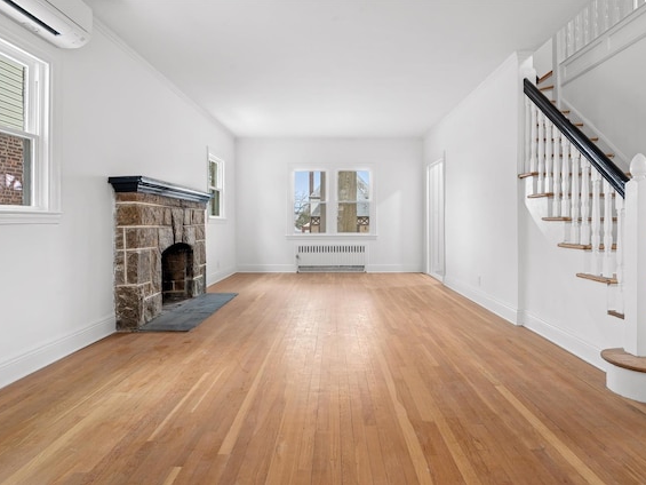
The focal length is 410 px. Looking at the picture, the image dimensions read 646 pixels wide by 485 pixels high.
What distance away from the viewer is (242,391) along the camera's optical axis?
8.10ft

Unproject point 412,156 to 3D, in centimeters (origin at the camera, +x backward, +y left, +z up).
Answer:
(-842, -183, 177)

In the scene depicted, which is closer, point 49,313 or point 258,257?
point 49,313

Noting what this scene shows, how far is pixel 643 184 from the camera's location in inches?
90.5

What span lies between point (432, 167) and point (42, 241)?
6.45 metres

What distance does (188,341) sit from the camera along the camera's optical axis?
3566mm

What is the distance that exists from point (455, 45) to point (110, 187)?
3.52 metres

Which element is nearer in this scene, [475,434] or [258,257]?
[475,434]

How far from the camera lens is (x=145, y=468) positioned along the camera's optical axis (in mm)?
1688

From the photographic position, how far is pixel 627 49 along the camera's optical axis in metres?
3.92

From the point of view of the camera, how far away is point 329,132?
25.7 feet

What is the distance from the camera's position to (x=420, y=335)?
12.0 ft

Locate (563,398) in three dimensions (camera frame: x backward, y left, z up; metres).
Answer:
(-2.31, -1.36, -0.88)

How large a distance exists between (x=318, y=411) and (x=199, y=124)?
5241mm

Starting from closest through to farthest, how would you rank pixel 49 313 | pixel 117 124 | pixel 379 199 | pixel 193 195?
pixel 49 313 < pixel 117 124 < pixel 193 195 < pixel 379 199

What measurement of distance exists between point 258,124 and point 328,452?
6298 millimetres

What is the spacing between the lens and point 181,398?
238 cm

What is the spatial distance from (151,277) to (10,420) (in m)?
2.12

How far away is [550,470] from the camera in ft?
5.34

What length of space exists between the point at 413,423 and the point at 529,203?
270 centimetres

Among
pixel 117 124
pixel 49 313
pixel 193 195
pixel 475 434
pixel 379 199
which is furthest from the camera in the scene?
pixel 379 199

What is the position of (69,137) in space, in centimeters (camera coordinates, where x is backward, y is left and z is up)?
(-323, 196, 81)

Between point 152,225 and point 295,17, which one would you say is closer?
point 295,17
